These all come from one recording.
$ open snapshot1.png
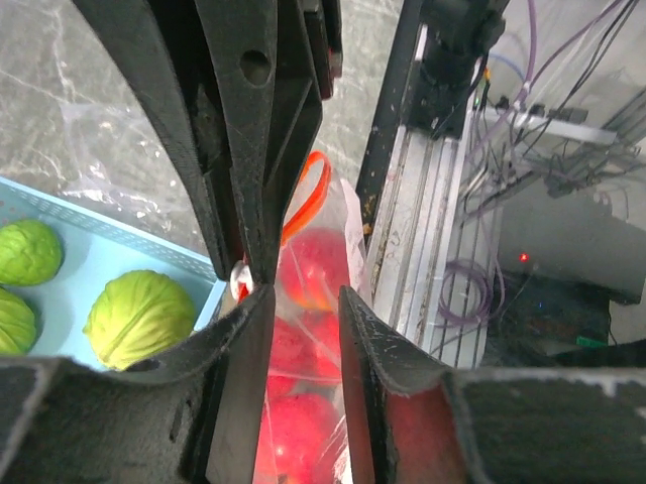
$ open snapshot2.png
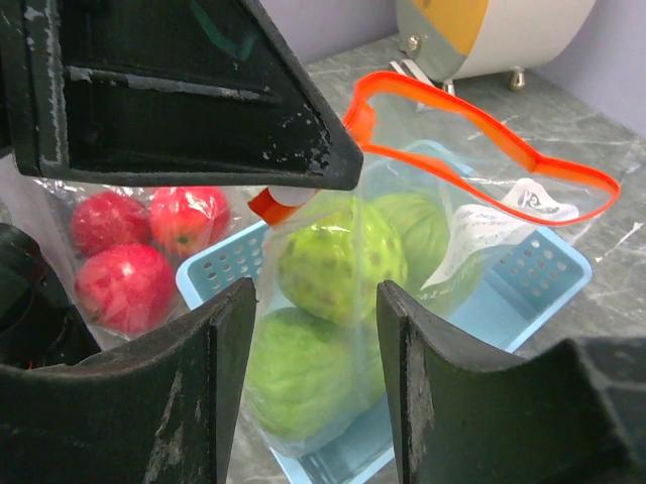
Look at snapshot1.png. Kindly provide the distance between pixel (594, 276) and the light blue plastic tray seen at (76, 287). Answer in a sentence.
It's about 38.0 inches.
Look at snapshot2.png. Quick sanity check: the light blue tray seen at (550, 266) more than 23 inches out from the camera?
nope
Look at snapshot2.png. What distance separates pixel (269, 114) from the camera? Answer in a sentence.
It's about 4.2 inches away.
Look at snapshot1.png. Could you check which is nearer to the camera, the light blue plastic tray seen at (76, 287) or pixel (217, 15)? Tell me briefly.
Pixel (217, 15).
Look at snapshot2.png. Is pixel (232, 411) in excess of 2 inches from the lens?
yep
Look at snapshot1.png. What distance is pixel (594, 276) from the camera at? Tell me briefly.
33.7 inches or so.
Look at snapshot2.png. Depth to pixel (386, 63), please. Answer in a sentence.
I'd estimate 25.9 inches.
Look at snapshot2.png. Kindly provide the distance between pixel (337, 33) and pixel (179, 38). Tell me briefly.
Somewhere around 26.3 inches.
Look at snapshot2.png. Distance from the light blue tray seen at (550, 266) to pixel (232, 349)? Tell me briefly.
Looks like 13.3 inches.
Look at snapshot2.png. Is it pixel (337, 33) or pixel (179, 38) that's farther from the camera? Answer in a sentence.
My answer is pixel (337, 33).
